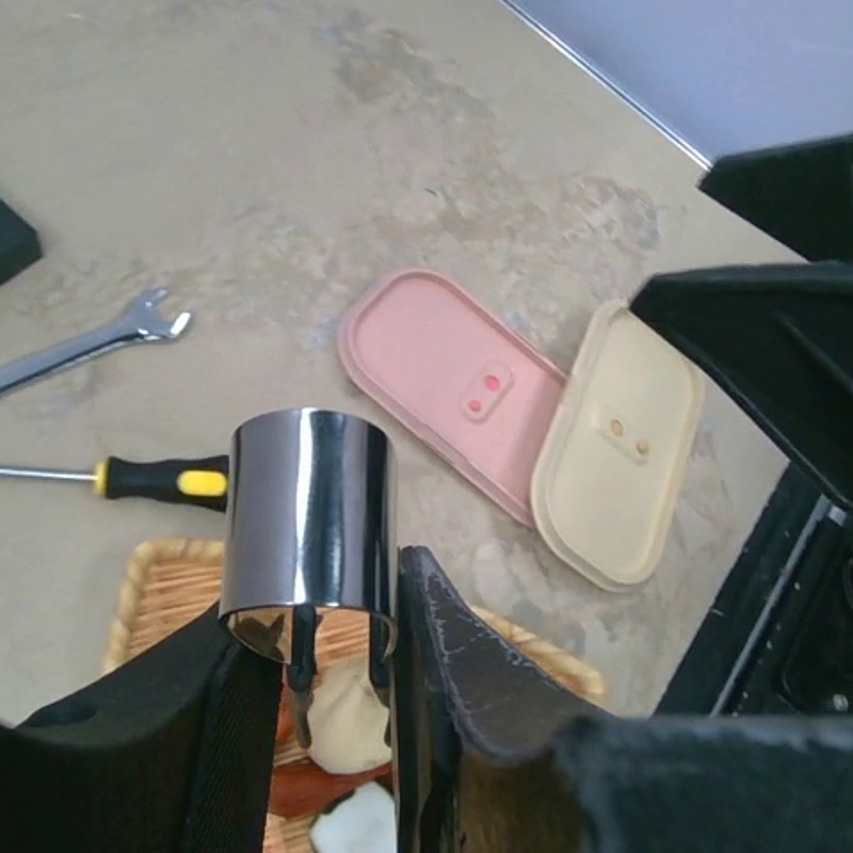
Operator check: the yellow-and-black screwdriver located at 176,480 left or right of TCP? Left
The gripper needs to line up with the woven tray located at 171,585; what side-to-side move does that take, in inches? 3.6 in left
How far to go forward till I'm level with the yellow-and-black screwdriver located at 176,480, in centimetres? 15.5 cm
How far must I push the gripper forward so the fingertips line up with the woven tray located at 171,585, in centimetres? 10.1 cm
